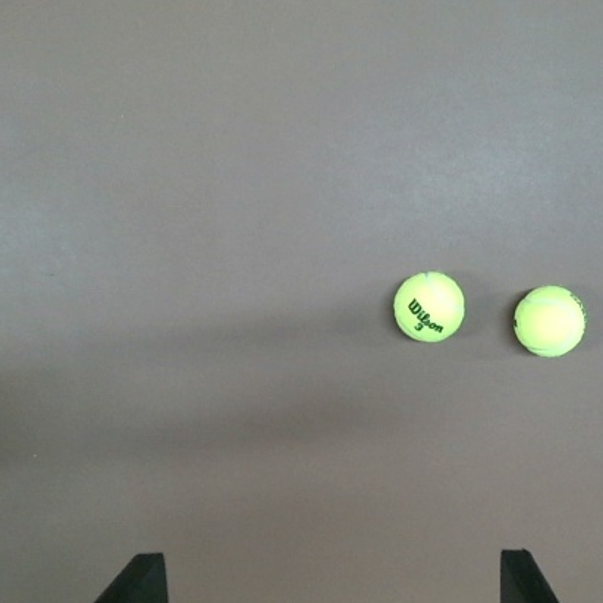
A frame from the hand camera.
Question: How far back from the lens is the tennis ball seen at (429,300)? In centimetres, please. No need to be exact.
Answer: 52

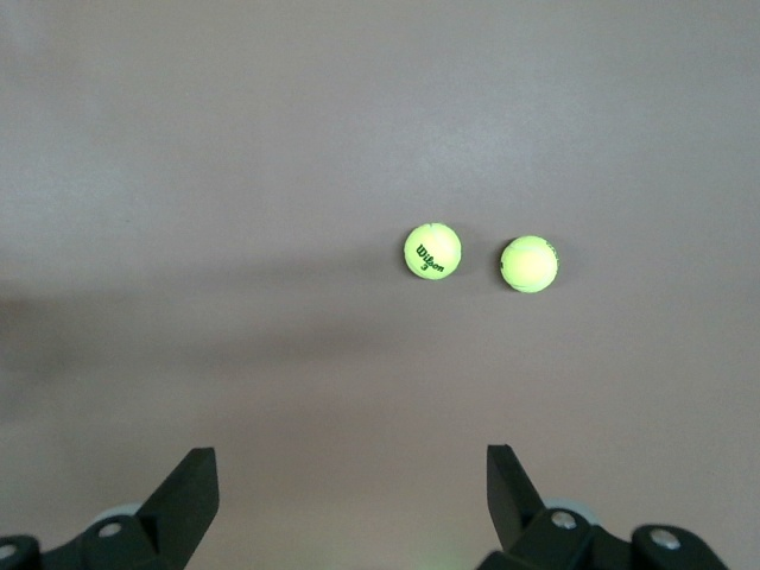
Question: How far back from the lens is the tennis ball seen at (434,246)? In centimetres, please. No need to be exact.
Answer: 52

